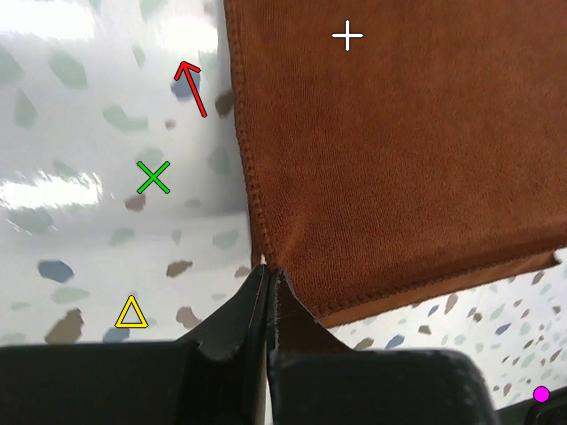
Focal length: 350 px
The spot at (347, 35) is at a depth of 0.176 m.
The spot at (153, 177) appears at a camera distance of 0.174 m.
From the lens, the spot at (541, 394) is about 0.427 m away.
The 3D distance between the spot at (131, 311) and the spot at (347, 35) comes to 0.190 m.
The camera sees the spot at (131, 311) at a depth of 0.195 m.
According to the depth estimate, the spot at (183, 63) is 0.160 m from the camera.
